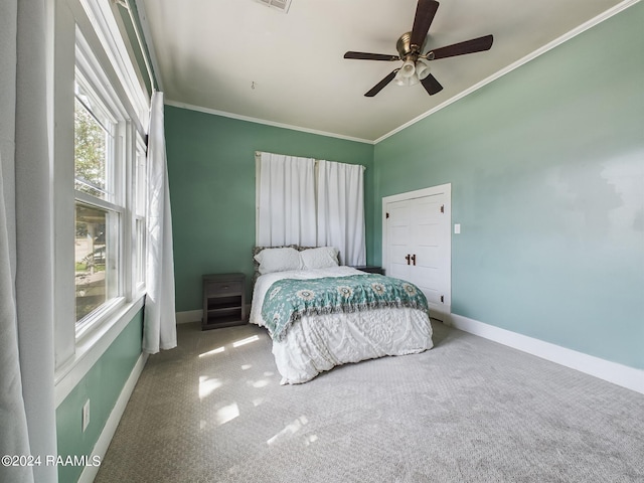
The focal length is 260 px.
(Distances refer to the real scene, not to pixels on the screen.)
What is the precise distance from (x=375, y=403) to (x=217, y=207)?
3046mm

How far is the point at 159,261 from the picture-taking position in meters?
2.14

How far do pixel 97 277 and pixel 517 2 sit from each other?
137 inches

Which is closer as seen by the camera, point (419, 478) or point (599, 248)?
point (419, 478)

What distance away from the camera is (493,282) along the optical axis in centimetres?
283

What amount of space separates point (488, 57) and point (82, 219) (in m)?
3.54

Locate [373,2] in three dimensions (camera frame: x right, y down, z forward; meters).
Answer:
(0.39, -1.79, 1.93)

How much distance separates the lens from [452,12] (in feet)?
6.57

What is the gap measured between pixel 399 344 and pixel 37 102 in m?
2.63

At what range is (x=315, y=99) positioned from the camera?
327cm

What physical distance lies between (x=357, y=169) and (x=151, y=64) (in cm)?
302

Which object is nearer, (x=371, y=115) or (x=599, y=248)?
(x=599, y=248)

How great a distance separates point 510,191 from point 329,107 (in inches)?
94.1

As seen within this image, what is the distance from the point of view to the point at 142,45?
2029 mm

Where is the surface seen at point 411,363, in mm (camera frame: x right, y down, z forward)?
(783, 1075, 2271)

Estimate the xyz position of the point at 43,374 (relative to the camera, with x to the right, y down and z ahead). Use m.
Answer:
(-0.63, 0.30, 0.58)

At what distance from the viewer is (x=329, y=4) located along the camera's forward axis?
195 cm

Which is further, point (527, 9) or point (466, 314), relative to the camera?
point (466, 314)

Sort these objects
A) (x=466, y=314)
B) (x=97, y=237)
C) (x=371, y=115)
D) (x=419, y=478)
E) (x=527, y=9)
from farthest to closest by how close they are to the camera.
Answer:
(x=371, y=115) > (x=466, y=314) > (x=527, y=9) > (x=97, y=237) > (x=419, y=478)

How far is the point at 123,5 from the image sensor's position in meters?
1.48

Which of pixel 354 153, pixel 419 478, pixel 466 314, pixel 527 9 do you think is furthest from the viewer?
pixel 354 153

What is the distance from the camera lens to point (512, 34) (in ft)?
7.38

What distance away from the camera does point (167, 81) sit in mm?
2945
